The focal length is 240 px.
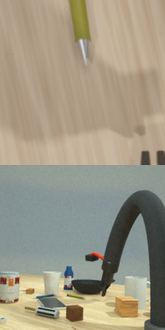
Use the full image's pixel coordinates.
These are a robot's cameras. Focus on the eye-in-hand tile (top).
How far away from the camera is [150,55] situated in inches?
6.57

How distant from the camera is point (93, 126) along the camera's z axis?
0.162 metres

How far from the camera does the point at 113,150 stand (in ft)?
0.525

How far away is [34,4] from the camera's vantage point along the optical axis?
0.170 meters

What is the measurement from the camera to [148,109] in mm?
163

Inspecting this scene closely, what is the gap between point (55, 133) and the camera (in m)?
0.161

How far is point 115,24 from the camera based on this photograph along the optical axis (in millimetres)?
169

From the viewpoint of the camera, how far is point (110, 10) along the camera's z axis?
0.558 feet
